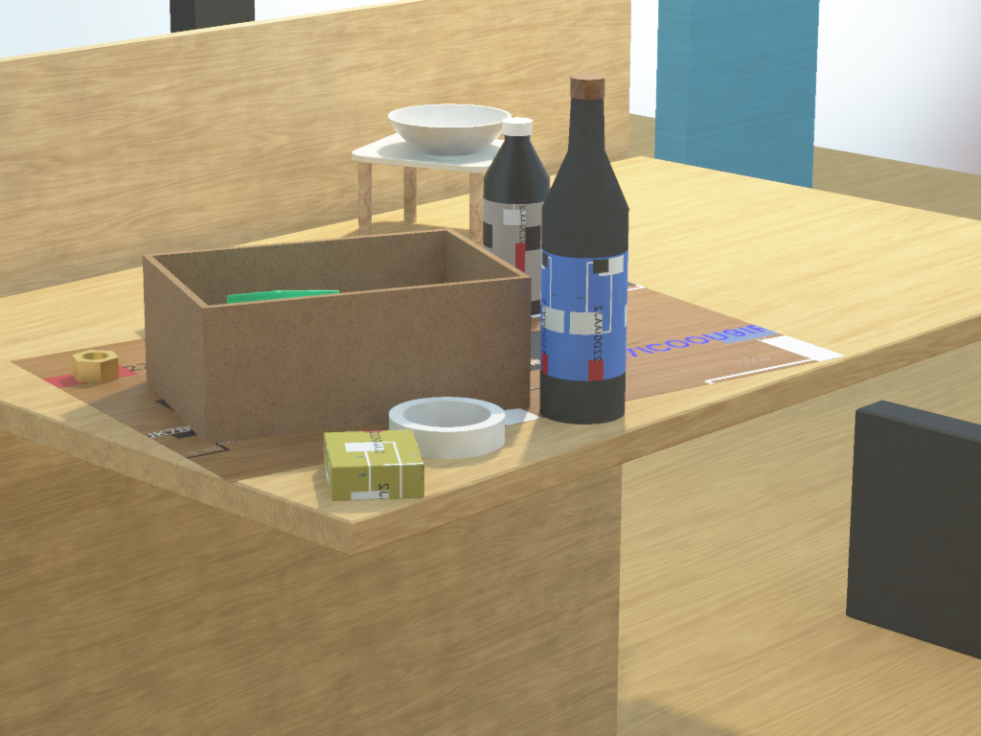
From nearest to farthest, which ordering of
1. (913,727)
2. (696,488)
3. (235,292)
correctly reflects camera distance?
(235,292) → (913,727) → (696,488)

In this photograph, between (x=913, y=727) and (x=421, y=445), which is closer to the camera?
(x=421, y=445)

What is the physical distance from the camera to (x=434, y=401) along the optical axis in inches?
90.02

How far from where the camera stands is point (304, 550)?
10.333ft

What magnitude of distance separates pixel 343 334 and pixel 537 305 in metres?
0.427

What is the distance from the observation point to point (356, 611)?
3238 mm

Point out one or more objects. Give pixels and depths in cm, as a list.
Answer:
- bottle (516, 203): 261.6 cm
- nut (95, 366): 241.0 cm

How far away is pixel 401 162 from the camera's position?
2.883 m

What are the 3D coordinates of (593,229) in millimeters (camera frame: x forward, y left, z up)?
(2254, -88, 119)

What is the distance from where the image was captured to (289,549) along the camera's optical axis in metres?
3.131

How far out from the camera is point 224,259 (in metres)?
2.412

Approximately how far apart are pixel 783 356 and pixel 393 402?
1.392ft

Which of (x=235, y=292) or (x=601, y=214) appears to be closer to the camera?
(x=601, y=214)

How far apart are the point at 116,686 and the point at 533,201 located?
78.7 cm

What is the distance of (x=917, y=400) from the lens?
17.363 ft

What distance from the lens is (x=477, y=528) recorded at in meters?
3.372

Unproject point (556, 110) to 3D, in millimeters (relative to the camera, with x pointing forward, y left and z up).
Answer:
(3321, -83, 325)

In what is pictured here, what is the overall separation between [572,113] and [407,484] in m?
0.371
